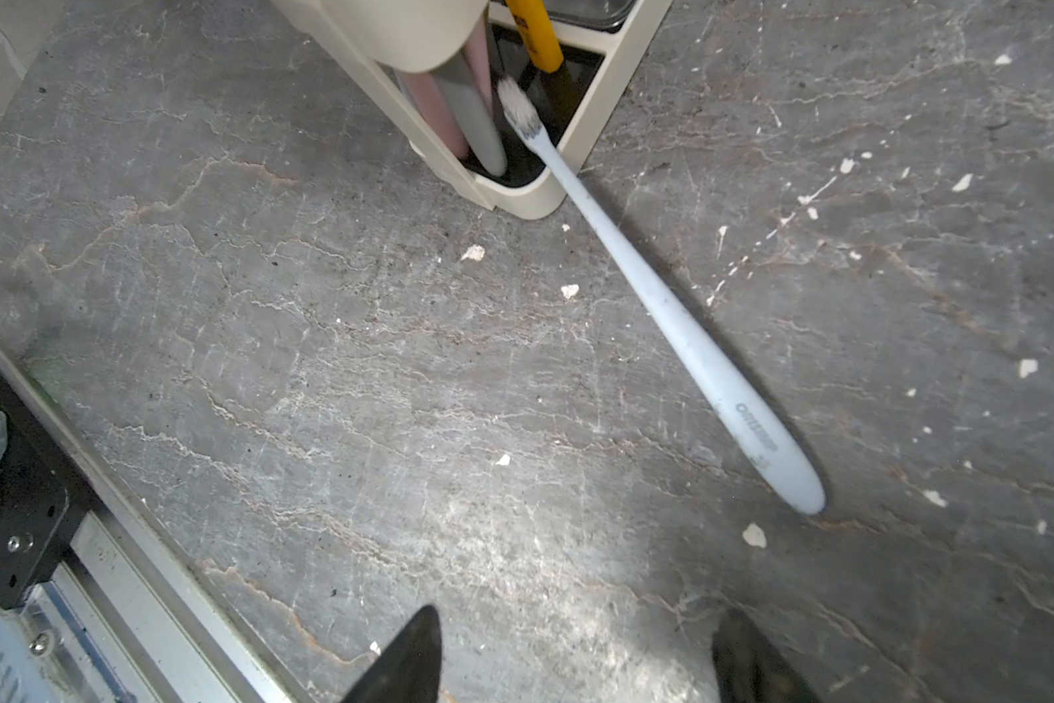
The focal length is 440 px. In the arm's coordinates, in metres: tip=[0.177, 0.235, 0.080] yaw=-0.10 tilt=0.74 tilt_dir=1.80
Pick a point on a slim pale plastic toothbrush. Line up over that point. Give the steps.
Slim pale plastic toothbrush: at (751, 423)
Spot straight below the gripper: (642, 570)
Error right in the image ≈ 0.040 m
Error up in the image ≈ 0.047 m
Image right, in the arm's axes = (cos(yaw), sin(yaw)) = (cos(-0.10), sin(-0.10)) = (0.995, -0.100)
Image up, in the arm's axes = (-sin(yaw), cos(yaw)) = (0.100, 0.995)
Move = error right × image right + error up × image up = 0.040 × (0.995, -0.100) + 0.047 × (0.100, 0.995) = (0.045, 0.043) m
New position = tip + move = (0.177, 0.235) + (0.045, 0.043) = (0.222, 0.278) m
Distance to move = √(0.045² + 0.043²) = 0.062 m
Lined up to begin with (within 0.02 m)? 0.062 ≥ 0.02, so no
